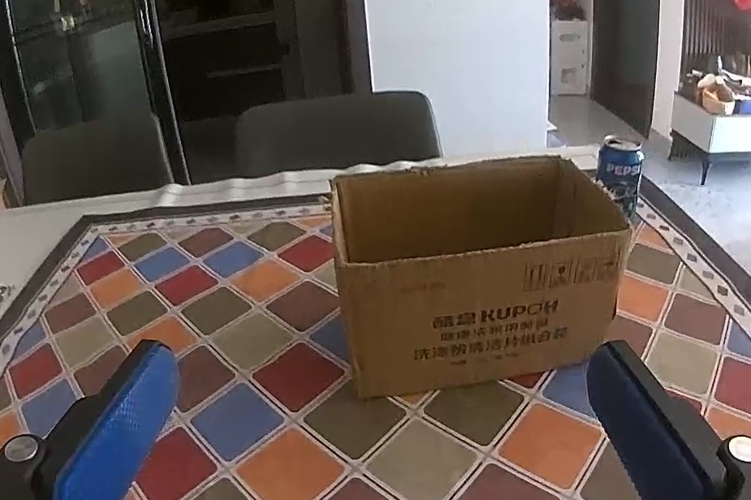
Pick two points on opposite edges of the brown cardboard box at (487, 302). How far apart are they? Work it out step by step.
True size ≈ 20.4 cm
Edge pixels: (474, 163), (495, 378)
Size in pixels = sqrt((495 - 474)^2 + (378 - 163)^2) = 216 px
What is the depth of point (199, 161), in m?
2.89
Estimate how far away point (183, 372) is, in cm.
45.5
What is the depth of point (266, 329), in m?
0.51
